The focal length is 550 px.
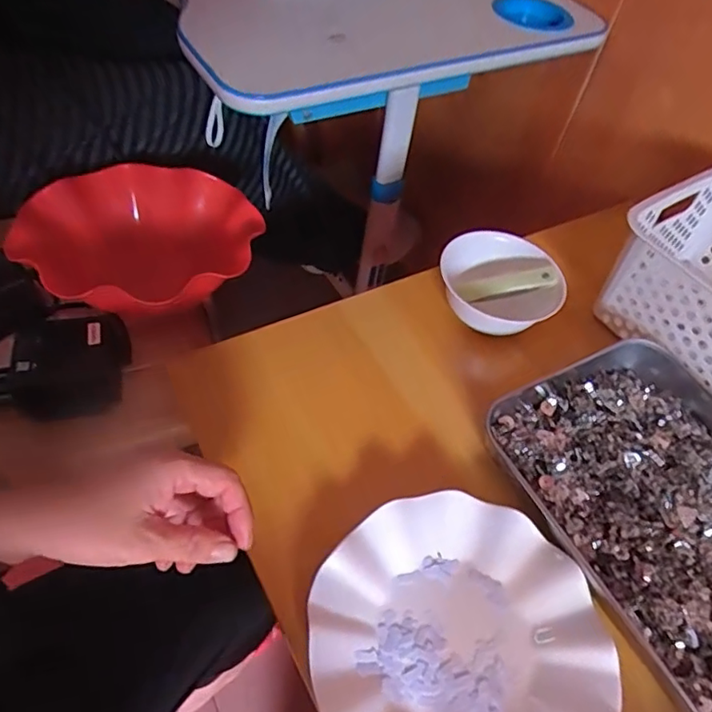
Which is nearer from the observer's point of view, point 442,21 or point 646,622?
point 646,622

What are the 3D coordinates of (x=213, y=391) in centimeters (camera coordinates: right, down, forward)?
(-12.6, 3.1, 48.1)

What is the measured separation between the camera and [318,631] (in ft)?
1.091

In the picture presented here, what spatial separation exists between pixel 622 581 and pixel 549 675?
0.262 feet

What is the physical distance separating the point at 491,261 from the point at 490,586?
0.299m

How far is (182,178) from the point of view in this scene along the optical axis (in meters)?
0.612

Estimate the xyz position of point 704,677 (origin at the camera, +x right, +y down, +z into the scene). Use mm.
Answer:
(222, 204, 348)

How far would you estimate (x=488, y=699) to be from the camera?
13.16 inches

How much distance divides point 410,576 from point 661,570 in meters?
0.169

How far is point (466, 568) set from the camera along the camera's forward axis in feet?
1.253

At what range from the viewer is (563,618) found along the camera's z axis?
1.177 ft

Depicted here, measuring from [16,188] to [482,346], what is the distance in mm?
558

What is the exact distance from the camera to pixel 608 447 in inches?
17.21

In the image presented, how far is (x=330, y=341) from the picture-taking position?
1.574ft

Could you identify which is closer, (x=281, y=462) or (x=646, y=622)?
(x=646, y=622)

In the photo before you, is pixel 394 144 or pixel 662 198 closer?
pixel 662 198

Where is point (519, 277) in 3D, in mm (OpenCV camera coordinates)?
(154, -74, 516)

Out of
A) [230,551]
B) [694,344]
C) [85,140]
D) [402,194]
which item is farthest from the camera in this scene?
[402,194]

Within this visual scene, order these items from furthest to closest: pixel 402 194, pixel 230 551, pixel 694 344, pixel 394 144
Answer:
pixel 402 194 > pixel 394 144 > pixel 694 344 > pixel 230 551

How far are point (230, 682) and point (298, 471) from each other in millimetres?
431

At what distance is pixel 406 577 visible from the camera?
1.223ft

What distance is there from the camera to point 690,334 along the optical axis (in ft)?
1.508

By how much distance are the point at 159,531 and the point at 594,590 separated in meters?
0.280
